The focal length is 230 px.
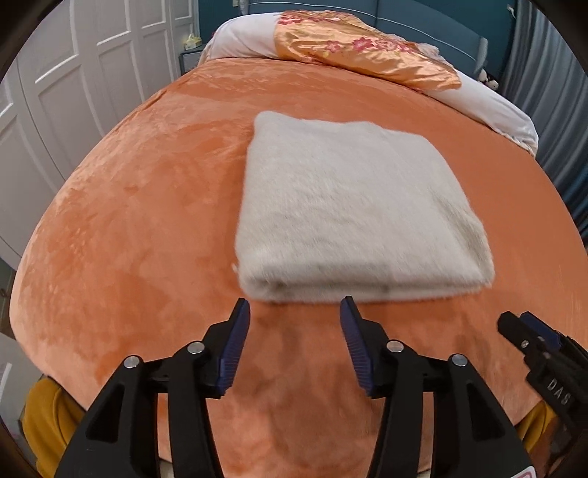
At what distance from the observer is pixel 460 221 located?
0.18 metres

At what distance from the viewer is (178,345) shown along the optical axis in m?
0.16

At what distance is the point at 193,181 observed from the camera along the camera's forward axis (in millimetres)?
259

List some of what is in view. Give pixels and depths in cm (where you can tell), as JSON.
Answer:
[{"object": "orange bedspread", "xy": [147, 228], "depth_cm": 21.8}, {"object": "light grey fuzzy garment", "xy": [353, 206], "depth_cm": 16.5}, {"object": "white pillow", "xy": [243, 37]}]

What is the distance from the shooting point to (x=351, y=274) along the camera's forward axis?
0.16 meters

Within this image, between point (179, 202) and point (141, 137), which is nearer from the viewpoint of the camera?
point (179, 202)

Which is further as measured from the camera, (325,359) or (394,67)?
(394,67)

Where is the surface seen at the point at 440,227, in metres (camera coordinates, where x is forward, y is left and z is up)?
(0.180, -0.134, 0.018)

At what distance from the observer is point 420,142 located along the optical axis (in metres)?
0.26

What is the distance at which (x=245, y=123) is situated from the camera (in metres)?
0.34

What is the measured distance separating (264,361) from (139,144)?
1.322ft

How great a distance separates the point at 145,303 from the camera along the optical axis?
0.575 ft

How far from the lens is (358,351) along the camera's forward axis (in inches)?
3.39

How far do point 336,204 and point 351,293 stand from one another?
0.07m

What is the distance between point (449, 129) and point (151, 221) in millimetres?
694

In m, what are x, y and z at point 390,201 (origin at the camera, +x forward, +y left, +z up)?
(0.177, -0.079, 0.039)

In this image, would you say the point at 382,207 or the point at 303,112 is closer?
the point at 382,207

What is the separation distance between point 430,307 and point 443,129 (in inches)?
20.46
